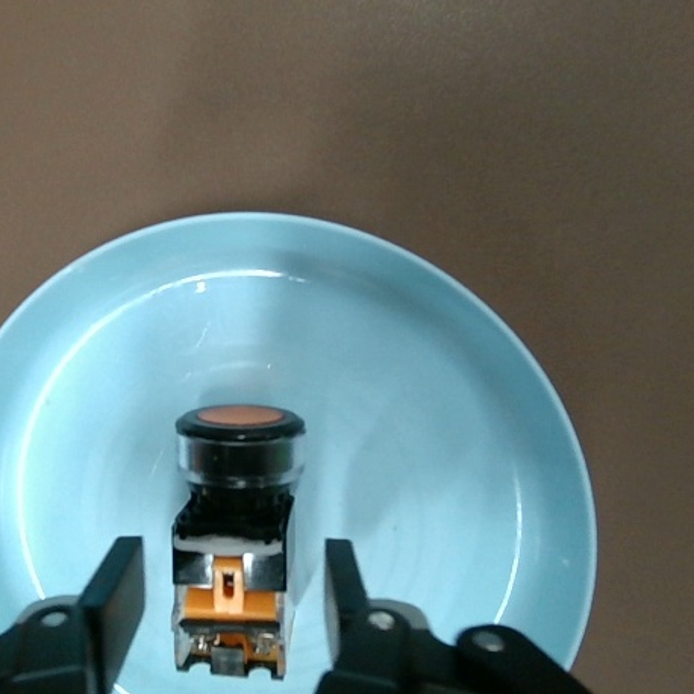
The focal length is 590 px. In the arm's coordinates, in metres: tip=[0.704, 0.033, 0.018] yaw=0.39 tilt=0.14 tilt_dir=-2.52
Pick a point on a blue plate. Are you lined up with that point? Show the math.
Blue plate: pixel (447, 467)
Where the gripper would land: (231, 589)
Offset right in the image ≈ 0.061 m
Offset up in the image ≈ 0.031 m
Image right, in the arm's axes = (cos(yaw), sin(yaw)) = (cos(0.39), sin(0.39)) = (0.925, 0.380)
Image up, in the arm's axes = (-sin(yaw), cos(yaw)) = (-0.380, 0.925)
Move = offset right · image right + offset up · image up = 0.061 · (0.925, 0.380) + 0.031 · (-0.380, 0.925) = (0.045, 0.052) m
New position = tip + move = (0.704, 0.033) + (0.045, 0.052) = (0.749, 0.085) m
Distance to move = √(0.045² + 0.052²) = 0.069 m
Lined up (within 0.02 m)? 0.069 ≥ 0.02, so no
